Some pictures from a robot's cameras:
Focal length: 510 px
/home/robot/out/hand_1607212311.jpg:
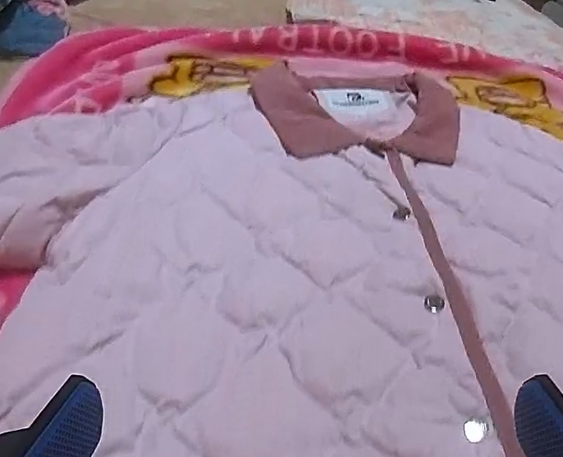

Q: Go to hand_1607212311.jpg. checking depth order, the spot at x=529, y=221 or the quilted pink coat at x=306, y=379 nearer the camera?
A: The quilted pink coat at x=306, y=379
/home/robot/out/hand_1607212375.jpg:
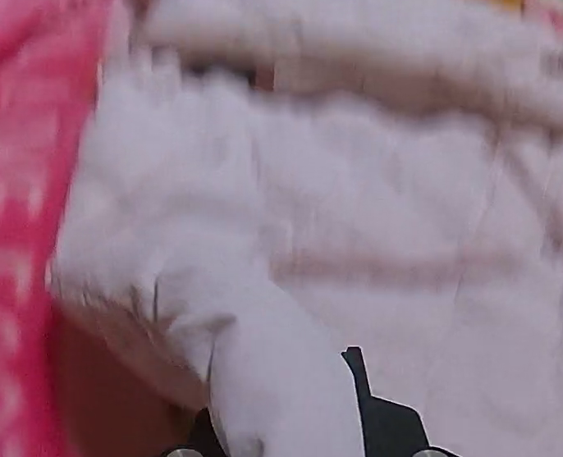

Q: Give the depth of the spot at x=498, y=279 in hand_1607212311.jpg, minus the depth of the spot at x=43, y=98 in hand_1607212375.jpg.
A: 0.05 m
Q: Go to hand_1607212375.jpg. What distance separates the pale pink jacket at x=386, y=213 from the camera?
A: 0.27 m
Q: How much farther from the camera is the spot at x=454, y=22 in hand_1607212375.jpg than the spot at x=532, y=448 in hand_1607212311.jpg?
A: 0.29 m
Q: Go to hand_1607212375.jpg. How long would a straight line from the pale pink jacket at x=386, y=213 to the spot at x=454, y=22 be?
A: 0.22 m
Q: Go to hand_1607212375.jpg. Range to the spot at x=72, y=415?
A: 0.18 m
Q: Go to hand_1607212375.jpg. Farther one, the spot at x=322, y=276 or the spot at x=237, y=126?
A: The spot at x=237, y=126
